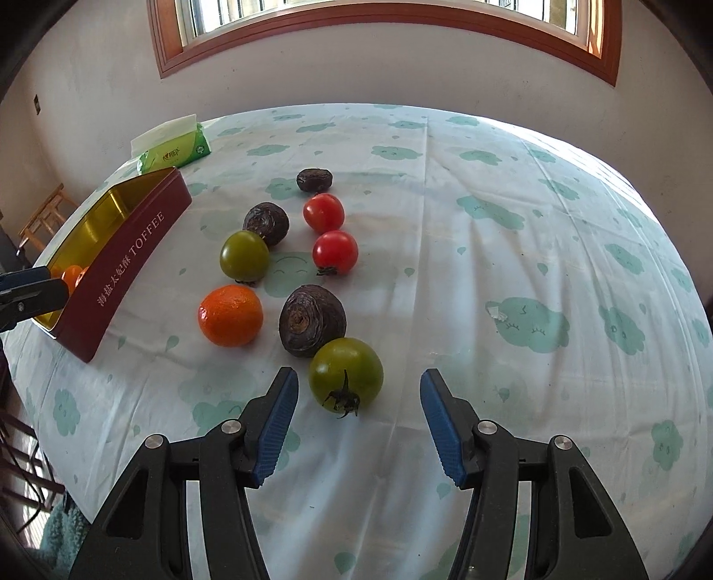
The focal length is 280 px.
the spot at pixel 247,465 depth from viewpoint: 0.063 m
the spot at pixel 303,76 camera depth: 0.606 m
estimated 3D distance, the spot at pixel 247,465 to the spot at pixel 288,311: 0.098 m
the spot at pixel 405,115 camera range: 0.423 m
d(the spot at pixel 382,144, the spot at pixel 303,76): 0.570 m
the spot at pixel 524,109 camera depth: 0.517 m
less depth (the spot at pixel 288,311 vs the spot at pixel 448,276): the spot at pixel 288,311
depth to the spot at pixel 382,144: 0.333 m
